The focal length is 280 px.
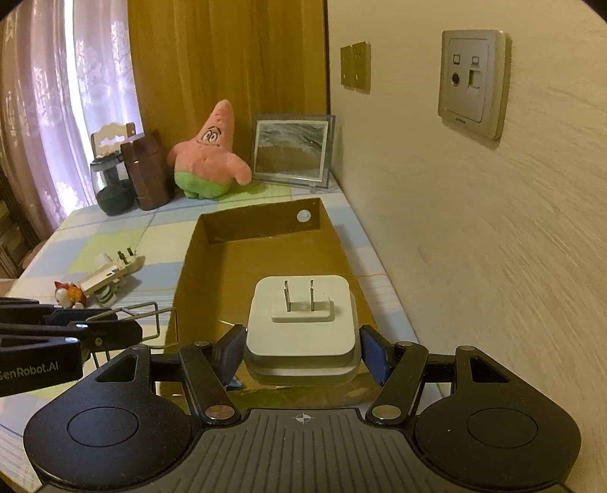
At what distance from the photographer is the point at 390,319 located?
1.190ft

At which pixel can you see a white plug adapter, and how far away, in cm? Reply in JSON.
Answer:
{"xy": [302, 326], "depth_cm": 12.8}

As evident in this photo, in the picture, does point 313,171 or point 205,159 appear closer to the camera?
point 205,159

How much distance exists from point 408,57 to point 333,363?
0.323m

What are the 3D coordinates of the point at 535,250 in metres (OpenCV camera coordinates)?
(0.151, -0.008, 0.138)

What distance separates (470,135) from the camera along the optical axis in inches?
7.29

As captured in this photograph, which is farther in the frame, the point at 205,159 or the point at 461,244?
the point at 205,159

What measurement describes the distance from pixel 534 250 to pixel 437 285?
14.5cm

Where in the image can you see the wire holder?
[140, 314]

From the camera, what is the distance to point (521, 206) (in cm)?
14.6

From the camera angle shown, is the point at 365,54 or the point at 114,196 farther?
the point at 114,196

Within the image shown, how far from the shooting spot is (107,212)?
65.7 cm

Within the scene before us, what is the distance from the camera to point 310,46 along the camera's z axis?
561 millimetres

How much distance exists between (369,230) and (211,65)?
1.845ft

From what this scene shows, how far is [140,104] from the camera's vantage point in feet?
1.921

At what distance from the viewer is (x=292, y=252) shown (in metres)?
0.479

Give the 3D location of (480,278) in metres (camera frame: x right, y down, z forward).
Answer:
(0.149, 0.013, 0.202)

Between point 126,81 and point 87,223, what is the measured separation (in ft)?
3.591

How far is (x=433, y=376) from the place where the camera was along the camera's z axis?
0.082m
